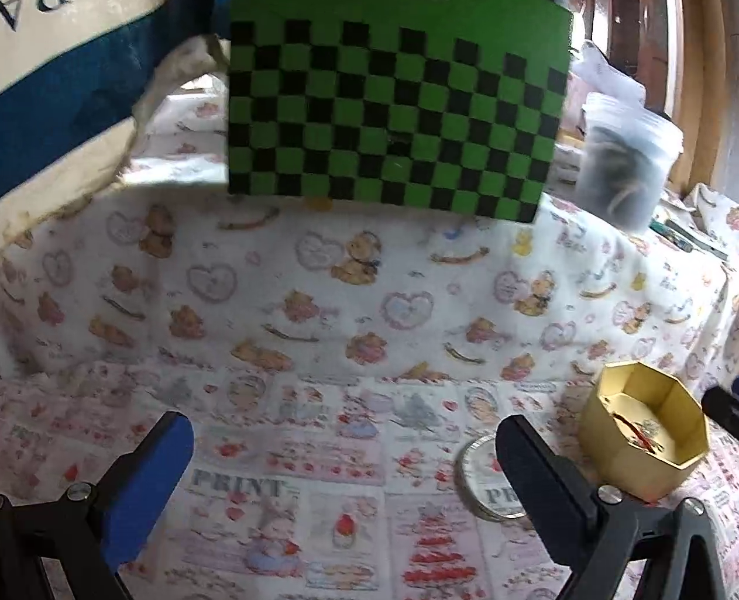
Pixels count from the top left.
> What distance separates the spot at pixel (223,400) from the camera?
The camera is 22.7 cm from the spot at pixel (223,400).
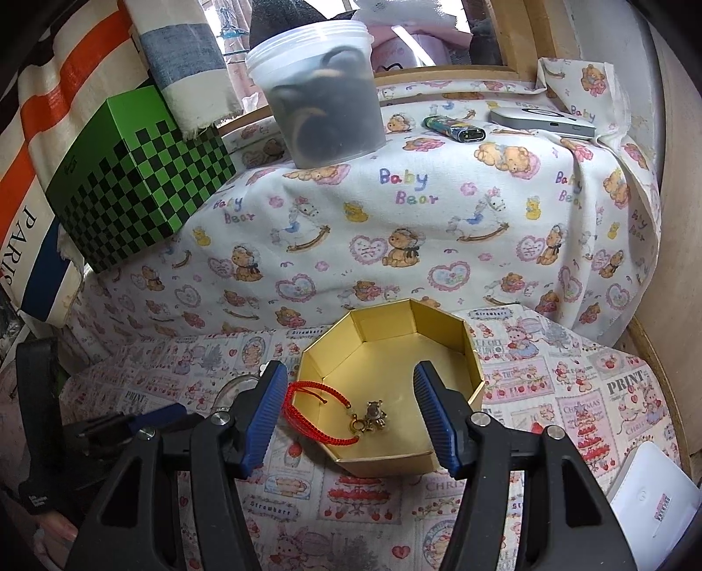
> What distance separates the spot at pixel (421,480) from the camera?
The camera is 13.5 cm from the spot at pixel (421,480).
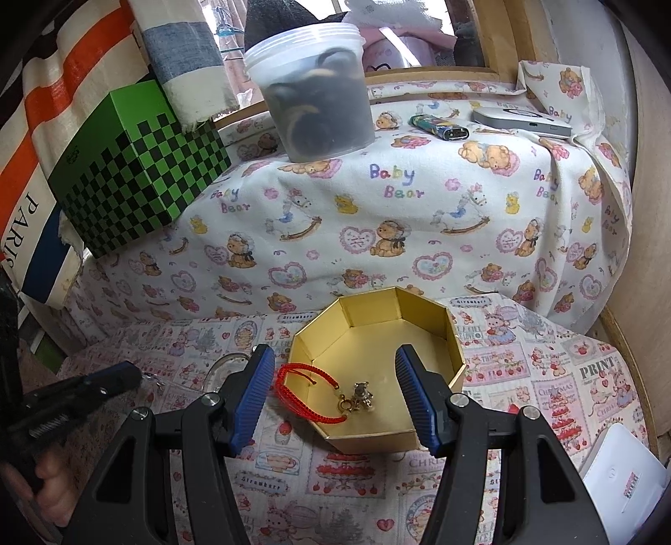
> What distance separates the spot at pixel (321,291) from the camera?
The camera is 24.8 cm from the spot at pixel (321,291).
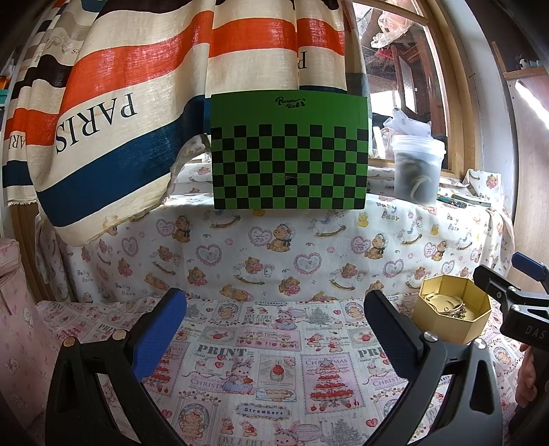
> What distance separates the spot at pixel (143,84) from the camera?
The camera is 19.0 cm from the spot at pixel (143,84).
